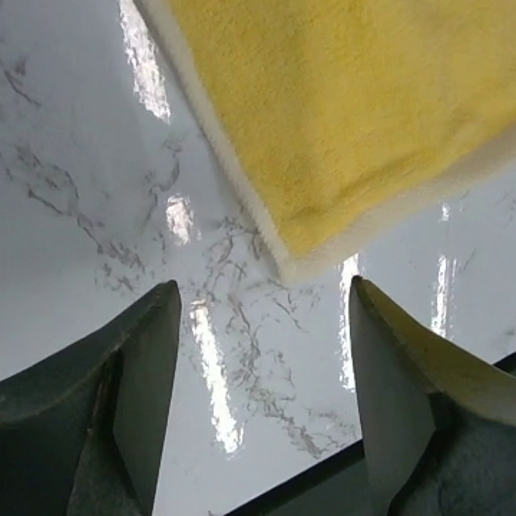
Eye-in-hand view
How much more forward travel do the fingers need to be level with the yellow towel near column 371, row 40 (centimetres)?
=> Still 7.2cm.
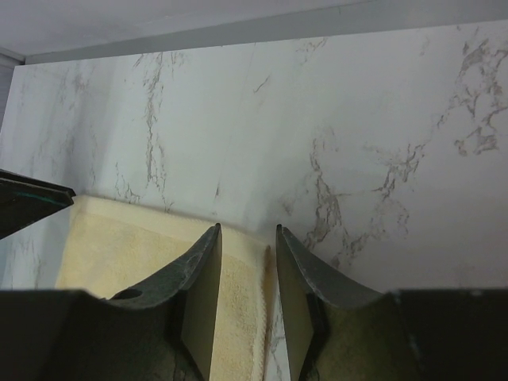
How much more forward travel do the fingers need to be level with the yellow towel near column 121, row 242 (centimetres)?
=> Still 5.0cm.
